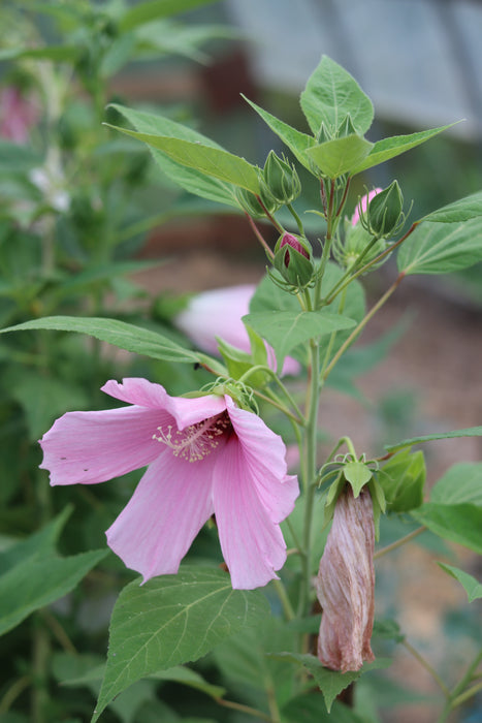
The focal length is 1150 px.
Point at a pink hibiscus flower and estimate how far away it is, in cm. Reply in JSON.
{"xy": [181, 477], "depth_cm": 53.3}
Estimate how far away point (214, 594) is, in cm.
53.1
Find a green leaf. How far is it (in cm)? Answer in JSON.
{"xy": [172, 624], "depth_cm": 50.5}
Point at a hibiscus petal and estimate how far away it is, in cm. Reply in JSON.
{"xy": [244, 523], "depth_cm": 50.4}
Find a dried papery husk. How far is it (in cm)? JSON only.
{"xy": [348, 585], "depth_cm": 49.3}
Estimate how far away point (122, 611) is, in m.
0.506
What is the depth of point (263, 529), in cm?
49.6
